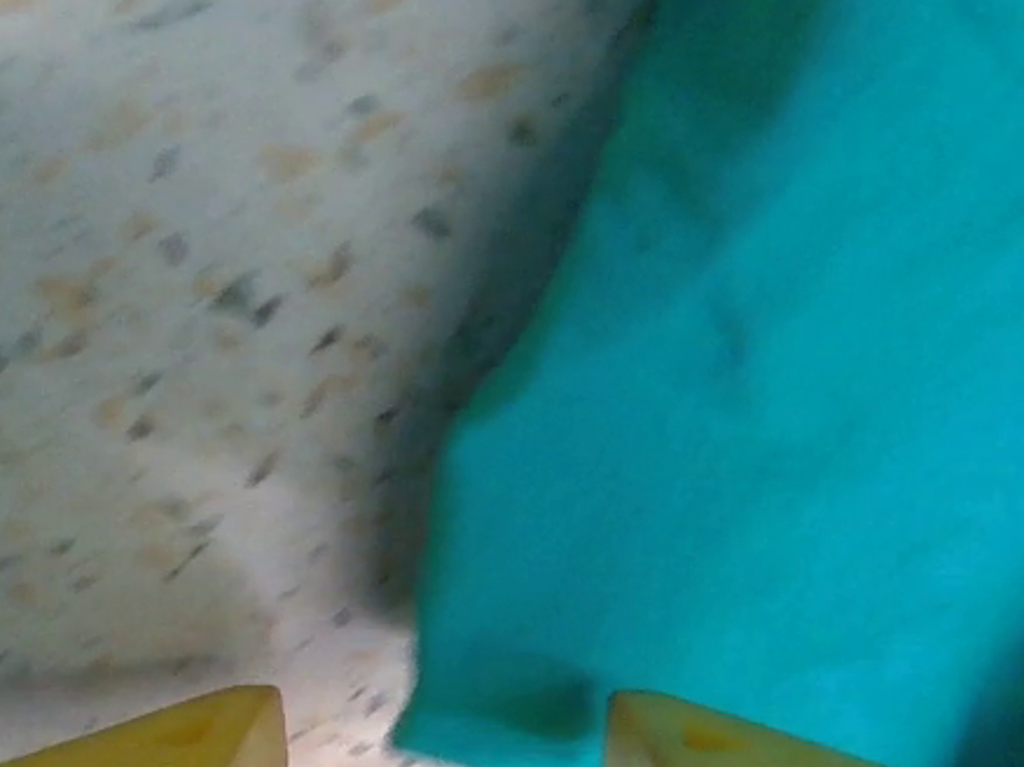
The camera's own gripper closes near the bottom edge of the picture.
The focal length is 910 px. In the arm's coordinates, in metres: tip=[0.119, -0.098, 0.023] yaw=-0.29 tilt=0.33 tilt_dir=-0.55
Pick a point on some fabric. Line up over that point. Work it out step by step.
Fabric: at (800, 468)
Going straight down, the gripper lands at: (430, 705)
Offset right in the image: about 0.043 m
Offset up in the image: about 0.020 m
Image right, in the arm's axes = (cos(yaw), sin(yaw)) = (cos(-0.29), sin(-0.29)) = (0.958, -0.286)
Image up, in the arm's axes = (-sin(yaw), cos(yaw)) = (0.286, 0.958)
Move = offset right * image right + offset up * image up = 0.043 * (0.958, -0.286) + 0.020 * (0.286, 0.958) = (0.047, 0.007) m
Target = tip + move = (0.119, -0.098) + (0.047, 0.007) = (0.166, -0.091) m
Distance to move = sqrt(0.047^2 + 0.007^2) = 0.048 m
Lined up already (within 0.02 m)? 0.048 >= 0.02, so no
